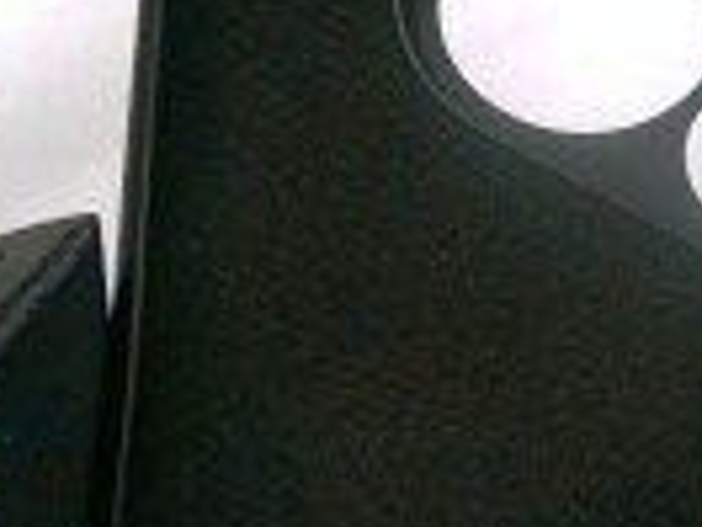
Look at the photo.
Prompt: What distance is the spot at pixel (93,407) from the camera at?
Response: Approx. 3.6in

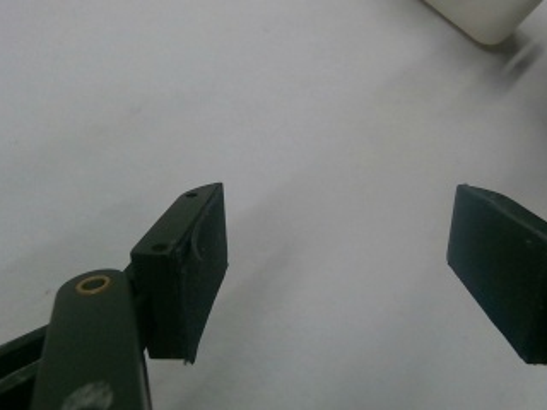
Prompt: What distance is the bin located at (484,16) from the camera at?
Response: Approx. 11.0in

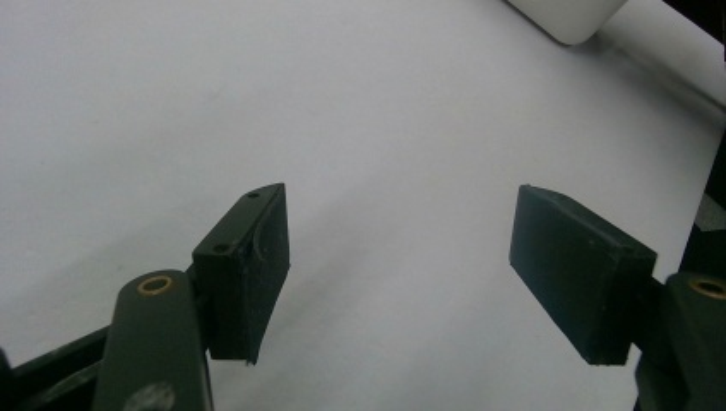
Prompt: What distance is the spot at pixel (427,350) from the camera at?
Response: Approx. 6.0in

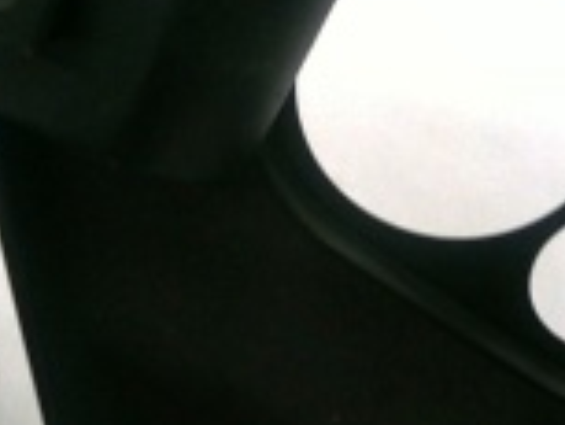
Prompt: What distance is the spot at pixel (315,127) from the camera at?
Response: Approx. 10.6in

